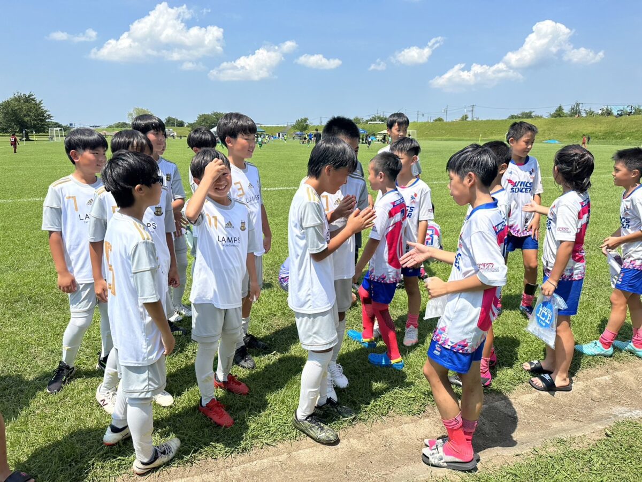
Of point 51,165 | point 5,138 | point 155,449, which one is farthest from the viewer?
point 5,138

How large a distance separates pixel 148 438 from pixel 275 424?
36.0 inches

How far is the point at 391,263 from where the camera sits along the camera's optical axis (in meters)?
3.75

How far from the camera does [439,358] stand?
260cm

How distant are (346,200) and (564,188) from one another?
210cm

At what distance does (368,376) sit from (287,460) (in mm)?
1208

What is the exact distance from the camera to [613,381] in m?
3.69

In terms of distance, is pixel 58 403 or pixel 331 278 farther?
pixel 58 403

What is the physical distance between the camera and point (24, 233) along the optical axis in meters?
8.21

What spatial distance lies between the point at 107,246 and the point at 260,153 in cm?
3101

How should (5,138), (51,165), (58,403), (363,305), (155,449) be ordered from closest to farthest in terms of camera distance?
(155,449) < (58,403) < (363,305) < (51,165) < (5,138)

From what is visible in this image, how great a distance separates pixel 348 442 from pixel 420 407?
0.73 metres

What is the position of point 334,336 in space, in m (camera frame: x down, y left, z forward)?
(0.64, -0.09, 2.72)

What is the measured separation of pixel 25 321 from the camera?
4.54 meters

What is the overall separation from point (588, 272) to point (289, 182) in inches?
447

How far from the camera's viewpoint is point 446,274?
6359 mm

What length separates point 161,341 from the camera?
2.43 m

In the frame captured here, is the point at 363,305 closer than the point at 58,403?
No

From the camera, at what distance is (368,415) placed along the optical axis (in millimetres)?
3182

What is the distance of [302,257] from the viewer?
2627 mm

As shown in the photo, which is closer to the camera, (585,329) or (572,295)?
(572,295)

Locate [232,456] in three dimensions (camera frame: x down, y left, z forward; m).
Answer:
(1.48, 0.61, 2.76)

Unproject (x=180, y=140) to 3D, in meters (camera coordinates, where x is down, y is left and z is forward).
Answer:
(-15.89, 22.13, 63.38)
